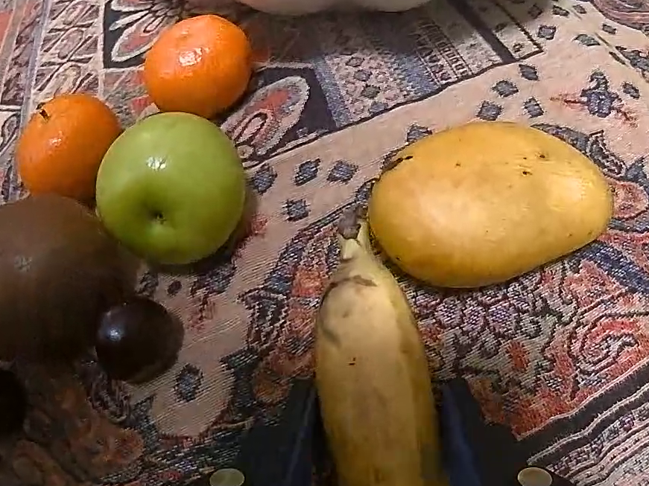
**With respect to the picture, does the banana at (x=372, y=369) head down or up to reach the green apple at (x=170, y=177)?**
up

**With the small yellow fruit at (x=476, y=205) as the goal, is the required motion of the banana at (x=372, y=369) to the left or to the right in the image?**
right

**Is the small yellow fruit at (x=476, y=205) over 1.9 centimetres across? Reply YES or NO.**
YES.

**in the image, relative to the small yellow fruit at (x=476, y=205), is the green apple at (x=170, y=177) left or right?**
left

